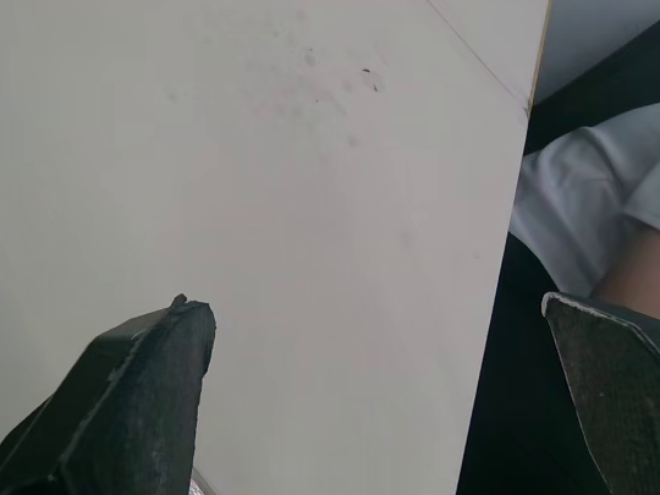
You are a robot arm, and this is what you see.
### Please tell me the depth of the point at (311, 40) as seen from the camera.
The camera is 26.2 cm from the point at (311, 40).

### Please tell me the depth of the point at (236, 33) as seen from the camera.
The camera is 23.1 cm from the point at (236, 33).

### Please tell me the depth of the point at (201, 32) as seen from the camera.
The camera is 21.9 cm from the point at (201, 32).

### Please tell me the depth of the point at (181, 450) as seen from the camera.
The camera is 7.9 cm from the point at (181, 450).

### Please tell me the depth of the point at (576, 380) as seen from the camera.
The camera is 8.7 cm from the point at (576, 380).

